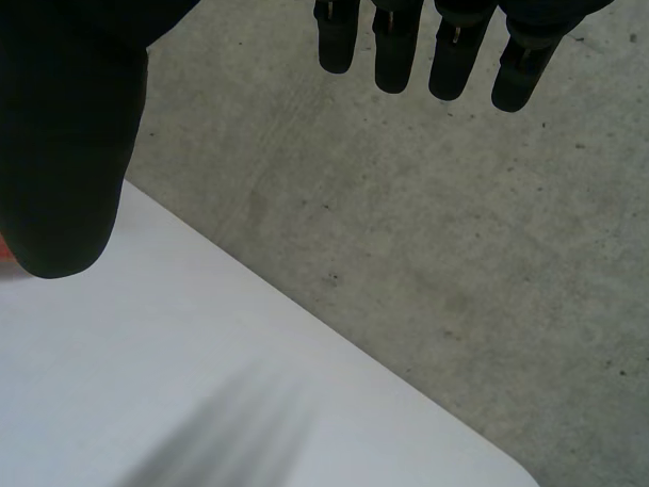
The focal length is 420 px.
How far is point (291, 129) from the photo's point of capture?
695 mm

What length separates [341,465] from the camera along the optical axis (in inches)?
16.53

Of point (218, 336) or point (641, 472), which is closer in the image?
point (218, 336)

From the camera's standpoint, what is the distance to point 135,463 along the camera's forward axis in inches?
11.69

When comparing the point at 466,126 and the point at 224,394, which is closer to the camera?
the point at 224,394

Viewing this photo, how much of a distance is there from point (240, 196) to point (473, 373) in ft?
1.590

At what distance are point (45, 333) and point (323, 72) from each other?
0.530 m

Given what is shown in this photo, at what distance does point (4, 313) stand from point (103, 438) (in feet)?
0.470

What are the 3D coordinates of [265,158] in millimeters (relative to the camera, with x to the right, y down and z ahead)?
(-100, -145, 711)

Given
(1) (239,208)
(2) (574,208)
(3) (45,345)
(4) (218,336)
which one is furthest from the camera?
(1) (239,208)

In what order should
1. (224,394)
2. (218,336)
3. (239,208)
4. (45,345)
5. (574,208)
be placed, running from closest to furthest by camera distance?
(45,345)
(224,394)
(218,336)
(574,208)
(239,208)

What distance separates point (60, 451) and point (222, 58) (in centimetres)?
62.8

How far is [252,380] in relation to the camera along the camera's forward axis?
456 mm

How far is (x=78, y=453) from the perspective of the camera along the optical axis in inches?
10.97

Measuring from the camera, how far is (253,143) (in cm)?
71.3

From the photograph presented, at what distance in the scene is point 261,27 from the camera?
685 mm

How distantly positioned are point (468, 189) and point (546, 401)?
1.148 feet

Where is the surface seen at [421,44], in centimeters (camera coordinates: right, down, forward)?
(14.6, -30.1, 63.0)

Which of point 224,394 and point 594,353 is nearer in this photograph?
point 224,394

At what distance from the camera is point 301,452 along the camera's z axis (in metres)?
0.402

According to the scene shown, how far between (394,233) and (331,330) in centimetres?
19.3

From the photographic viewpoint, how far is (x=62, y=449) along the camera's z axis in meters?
0.276

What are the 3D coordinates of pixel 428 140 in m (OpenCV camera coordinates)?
(0.160, -0.159, 0.647)
